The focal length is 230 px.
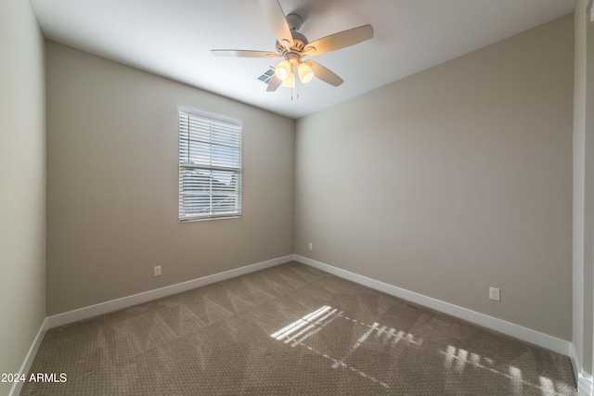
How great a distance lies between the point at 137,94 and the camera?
8.20 feet

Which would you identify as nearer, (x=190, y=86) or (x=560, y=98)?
(x=560, y=98)

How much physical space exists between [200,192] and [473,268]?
3213 millimetres

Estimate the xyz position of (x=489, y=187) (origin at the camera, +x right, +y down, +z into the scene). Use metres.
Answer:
(1.78, -0.09, 2.09)

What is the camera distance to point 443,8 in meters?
1.67

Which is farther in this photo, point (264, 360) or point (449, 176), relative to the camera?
point (449, 176)

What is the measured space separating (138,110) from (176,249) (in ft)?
5.46

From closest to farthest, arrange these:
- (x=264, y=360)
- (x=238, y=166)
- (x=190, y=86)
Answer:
(x=264, y=360), (x=190, y=86), (x=238, y=166)

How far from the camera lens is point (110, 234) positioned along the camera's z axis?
2359mm

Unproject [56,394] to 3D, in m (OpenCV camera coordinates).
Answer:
(-1.50, 1.23, 1.41)

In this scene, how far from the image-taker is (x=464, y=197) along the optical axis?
7.33 feet

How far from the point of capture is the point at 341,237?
11.1 feet

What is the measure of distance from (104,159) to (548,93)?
4.03 metres

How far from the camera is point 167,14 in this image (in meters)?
1.74

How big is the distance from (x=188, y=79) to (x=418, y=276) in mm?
3547

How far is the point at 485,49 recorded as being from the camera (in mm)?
2094

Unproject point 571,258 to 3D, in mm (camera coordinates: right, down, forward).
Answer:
(2121, 466, 1748)

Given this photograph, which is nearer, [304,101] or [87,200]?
[87,200]

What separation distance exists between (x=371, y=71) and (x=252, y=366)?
3.01 meters

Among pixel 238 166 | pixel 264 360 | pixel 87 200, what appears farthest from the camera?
pixel 238 166

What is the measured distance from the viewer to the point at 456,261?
2301 millimetres

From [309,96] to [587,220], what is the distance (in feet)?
9.39

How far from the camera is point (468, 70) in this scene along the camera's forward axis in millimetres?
2201
